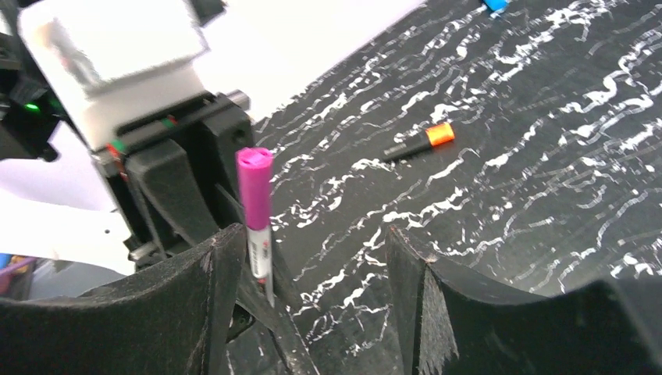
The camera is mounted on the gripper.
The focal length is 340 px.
Given the point at x=93, y=113 and the orange-capped black marker at x=422, y=142, return the one farther from the camera. the orange-capped black marker at x=422, y=142
Given the point at x=162, y=276 and the capped pen at x=257, y=196, return the one farther from the camera. the capped pen at x=257, y=196
Given the point at x=240, y=34 and the point at x=125, y=181, return the one farther from the camera. the point at x=240, y=34
Given the point at x=215, y=316 and the point at x=336, y=46, return the one farther from the camera. the point at x=336, y=46
What depth does the camera see the point at x=80, y=188 at? 63.1 centimetres
If I drew a straight line from the orange-capped black marker at x=422, y=142 to the capped pen at x=257, y=196, how long would it be? 40.4 centimetres
